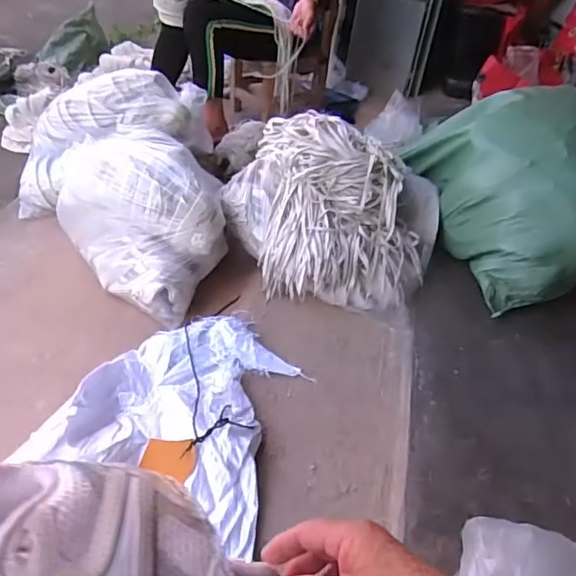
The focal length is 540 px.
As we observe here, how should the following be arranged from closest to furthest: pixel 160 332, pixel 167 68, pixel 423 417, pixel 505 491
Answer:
pixel 505 491 < pixel 423 417 < pixel 160 332 < pixel 167 68

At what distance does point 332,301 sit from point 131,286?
1.563 feet

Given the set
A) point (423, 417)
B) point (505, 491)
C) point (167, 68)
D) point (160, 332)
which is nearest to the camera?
point (505, 491)

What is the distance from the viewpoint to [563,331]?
1325 mm

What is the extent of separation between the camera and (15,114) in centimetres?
191.4

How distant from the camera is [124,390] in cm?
106.1

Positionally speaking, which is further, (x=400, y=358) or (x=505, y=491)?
(x=400, y=358)

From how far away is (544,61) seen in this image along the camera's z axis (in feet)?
7.94

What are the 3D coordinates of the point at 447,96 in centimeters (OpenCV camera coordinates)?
(75.7, -91.0, 255.5)

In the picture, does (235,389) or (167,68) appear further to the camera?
(167,68)

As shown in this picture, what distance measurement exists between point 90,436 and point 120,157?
0.67 metres

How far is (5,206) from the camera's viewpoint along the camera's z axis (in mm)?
1621

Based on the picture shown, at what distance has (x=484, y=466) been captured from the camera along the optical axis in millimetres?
998

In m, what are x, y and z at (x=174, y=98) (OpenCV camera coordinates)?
(-0.317, -0.530, 1.499)

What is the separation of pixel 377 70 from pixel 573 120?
1.32 m

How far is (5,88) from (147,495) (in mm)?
2597

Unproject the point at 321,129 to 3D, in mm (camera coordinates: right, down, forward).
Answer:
(82, -385, 1303)

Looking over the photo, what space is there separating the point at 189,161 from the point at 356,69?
1.44 metres

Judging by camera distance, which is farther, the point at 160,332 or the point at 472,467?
the point at 160,332

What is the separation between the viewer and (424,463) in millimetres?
1000

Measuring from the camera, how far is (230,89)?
2.22 metres

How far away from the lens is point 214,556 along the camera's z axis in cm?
25.5

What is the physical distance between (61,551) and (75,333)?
1071mm
